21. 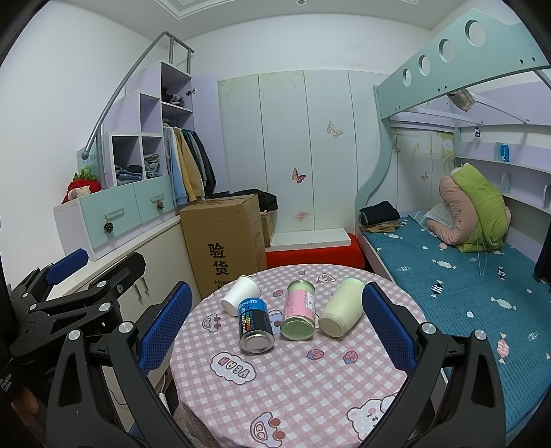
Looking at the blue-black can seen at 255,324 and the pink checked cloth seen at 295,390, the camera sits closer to the pink checked cloth.
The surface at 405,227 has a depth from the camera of one hundred fifty-six centimetres.
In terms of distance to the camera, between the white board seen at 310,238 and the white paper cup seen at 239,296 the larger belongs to the white board.
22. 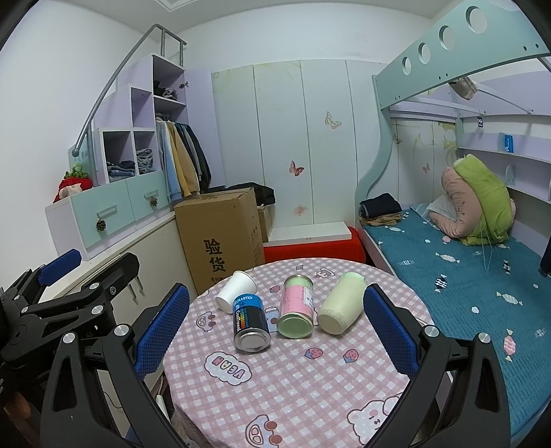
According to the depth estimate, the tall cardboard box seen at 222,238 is one hundred twenty-three centimetres from the camera.
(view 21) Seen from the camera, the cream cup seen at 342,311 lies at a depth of thirty-seven centimetres.
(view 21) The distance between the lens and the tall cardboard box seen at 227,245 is one hundred twenty-five centimetres.
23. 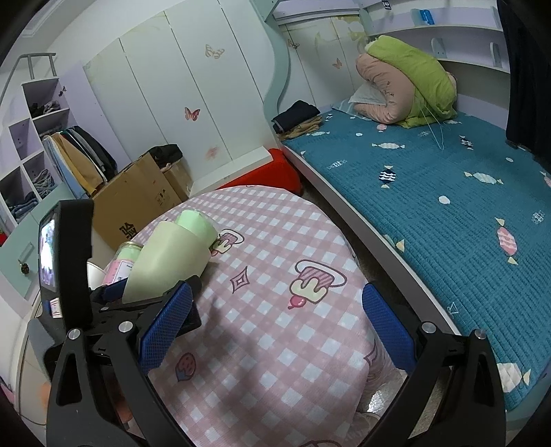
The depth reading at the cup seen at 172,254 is twenty-one centimetres.
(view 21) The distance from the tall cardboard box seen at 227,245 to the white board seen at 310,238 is seventy-four centimetres.
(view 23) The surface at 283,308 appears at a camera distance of eighteen centimetres.
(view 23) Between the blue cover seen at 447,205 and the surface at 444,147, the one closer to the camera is the blue cover seen at 447,205.
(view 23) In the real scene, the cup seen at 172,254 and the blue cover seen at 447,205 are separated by seventy centimetres, point to point.
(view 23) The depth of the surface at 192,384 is fourteen centimetres.
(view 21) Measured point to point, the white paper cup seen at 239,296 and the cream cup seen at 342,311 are twenty-four centimetres apart.
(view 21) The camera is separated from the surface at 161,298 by one hundred centimetres.
